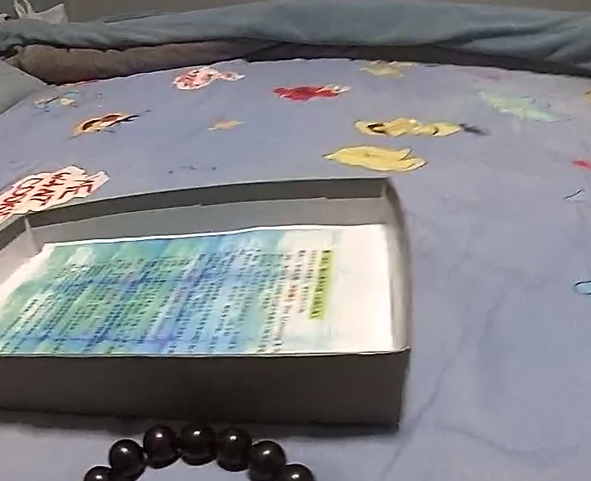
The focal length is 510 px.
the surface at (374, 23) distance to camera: 115.3 cm
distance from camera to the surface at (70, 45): 124.2 cm
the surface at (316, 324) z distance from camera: 25.1 cm
